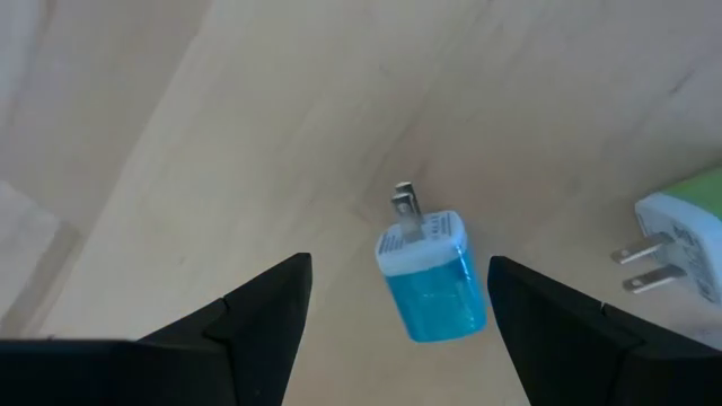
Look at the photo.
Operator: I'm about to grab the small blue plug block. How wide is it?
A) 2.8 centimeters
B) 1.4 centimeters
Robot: A
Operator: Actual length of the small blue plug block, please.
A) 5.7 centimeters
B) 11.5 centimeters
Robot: A
